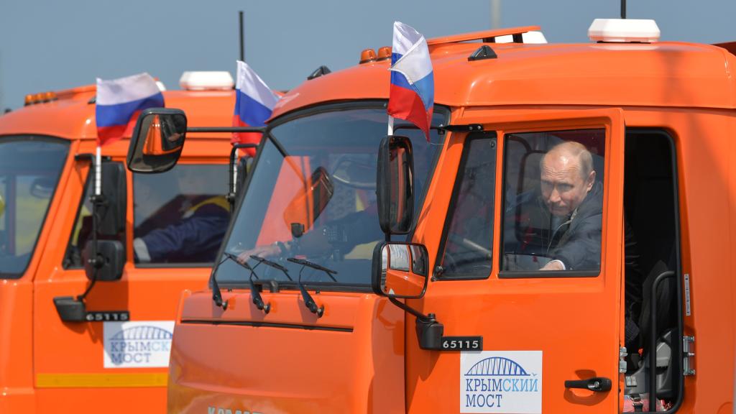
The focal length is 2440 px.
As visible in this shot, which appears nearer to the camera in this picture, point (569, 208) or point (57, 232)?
point (569, 208)

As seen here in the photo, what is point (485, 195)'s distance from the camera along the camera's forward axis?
9.44 m

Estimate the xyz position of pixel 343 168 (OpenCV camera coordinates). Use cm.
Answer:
(-11, -16, 1042)

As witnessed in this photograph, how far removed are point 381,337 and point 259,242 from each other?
1903 mm

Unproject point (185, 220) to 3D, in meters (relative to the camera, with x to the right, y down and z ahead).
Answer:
(-1.21, 0.09, 16.16)

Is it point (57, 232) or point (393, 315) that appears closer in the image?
point (393, 315)

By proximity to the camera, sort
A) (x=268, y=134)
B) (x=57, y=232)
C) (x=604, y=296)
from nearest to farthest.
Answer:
1. (x=604, y=296)
2. (x=268, y=134)
3. (x=57, y=232)

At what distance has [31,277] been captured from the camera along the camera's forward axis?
50.1 feet

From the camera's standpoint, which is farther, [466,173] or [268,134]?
[268,134]

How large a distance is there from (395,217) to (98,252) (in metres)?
6.24

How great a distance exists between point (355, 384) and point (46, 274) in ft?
21.8

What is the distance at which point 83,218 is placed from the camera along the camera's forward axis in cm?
1570

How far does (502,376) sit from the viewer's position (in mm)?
9094

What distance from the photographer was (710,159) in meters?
9.59

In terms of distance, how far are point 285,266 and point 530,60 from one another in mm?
1393

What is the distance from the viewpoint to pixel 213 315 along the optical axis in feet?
34.7

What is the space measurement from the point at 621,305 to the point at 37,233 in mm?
7535

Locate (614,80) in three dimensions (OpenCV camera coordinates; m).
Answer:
(0.96, -0.49, 9.55)

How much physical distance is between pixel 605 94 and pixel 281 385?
170 cm

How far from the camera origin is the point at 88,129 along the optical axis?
15.9 m

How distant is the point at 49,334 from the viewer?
15.2 m

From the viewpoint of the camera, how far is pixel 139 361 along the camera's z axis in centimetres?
1535

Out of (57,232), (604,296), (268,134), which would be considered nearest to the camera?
(604,296)
